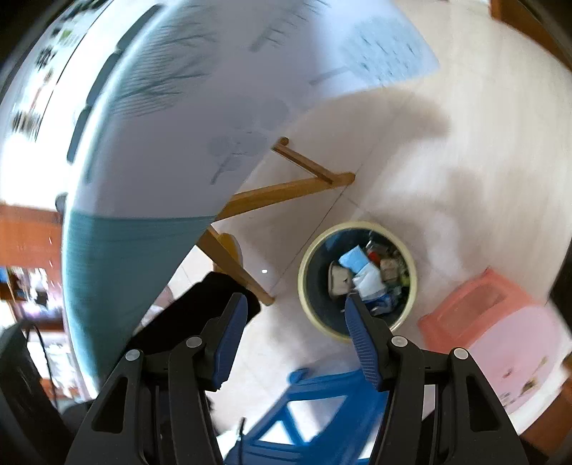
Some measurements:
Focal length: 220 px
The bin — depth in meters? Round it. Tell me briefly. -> About 0.61 metres from the camera.
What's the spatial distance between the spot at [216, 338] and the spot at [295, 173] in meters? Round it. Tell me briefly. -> roughly 0.86 metres
